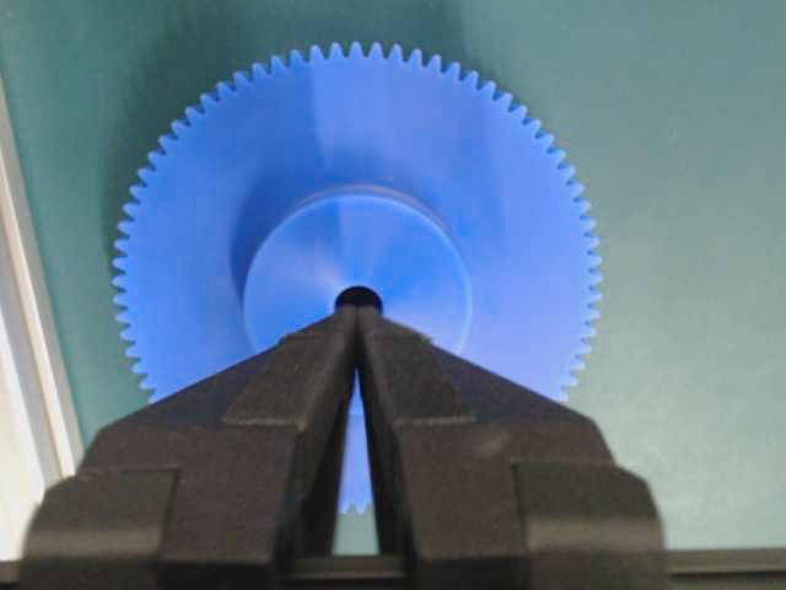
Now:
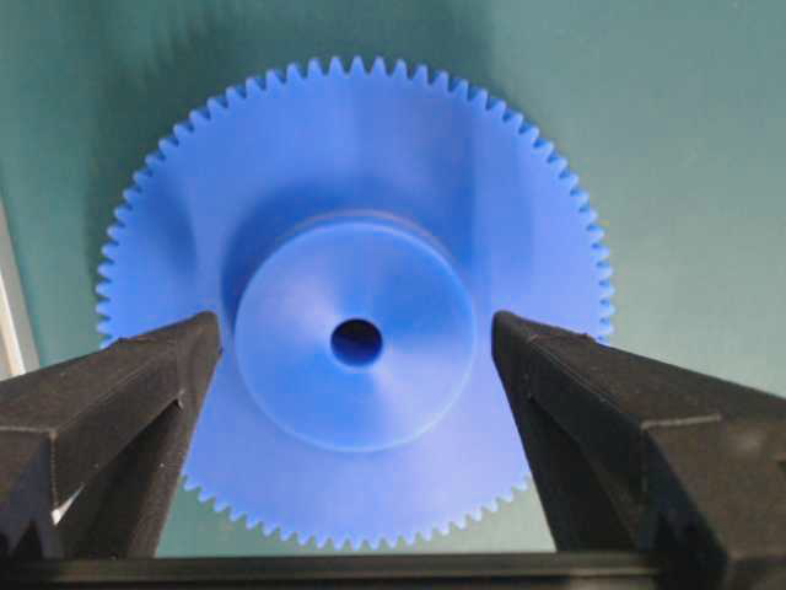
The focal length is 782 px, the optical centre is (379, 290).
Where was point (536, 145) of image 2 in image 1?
[524, 122]
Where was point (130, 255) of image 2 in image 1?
[147, 229]
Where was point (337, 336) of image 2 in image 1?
[340, 300]
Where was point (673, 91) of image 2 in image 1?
[653, 72]
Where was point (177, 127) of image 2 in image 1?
[189, 109]
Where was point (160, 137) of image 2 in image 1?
[172, 119]
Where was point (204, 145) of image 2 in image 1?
[214, 126]
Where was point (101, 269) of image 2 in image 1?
[117, 244]
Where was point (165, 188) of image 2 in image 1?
[178, 167]
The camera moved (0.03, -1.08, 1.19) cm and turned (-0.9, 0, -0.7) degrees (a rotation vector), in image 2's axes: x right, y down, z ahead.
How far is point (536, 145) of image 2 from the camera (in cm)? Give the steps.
Same point in image 1: (524, 122)
Lens distortion: small
With the camera's turn undone = (524, 122) rotated by (0.9, 0, 0.7) degrees = (527, 111)
Shift in y = 111 − 145 = -34 px
Pixels from centre = 111 − 290 = -179 px
Depth = (focal length × move down − pixels from centre × move ahead) ÷ shift = (782 × (-1.08) − (-179) × 1.19) ÷ (-34) = (-844.56 − (-213.01)) ÷ (-34) = -631.55 ÷ (-34) = 18.6 cm
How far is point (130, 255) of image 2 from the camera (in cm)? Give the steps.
Same point in image 1: (147, 229)
Lens distortion: small
With the camera's turn undone = (147, 229) rotated by (0.9, 0, 0.7) degrees = (148, 214)
Shift in y = 214 − 255 = -41 px
Pixels from centre = 214 − 290 = -76 px
Depth = (focal length × move down − pixels from centre × move ahead) ÷ shift = (782 × (-1.08) − (-76) × 1.19) ÷ (-41) = (-844.56 − (-90.44)) ÷ (-41) = -754.12 ÷ (-41) = 18.4 cm
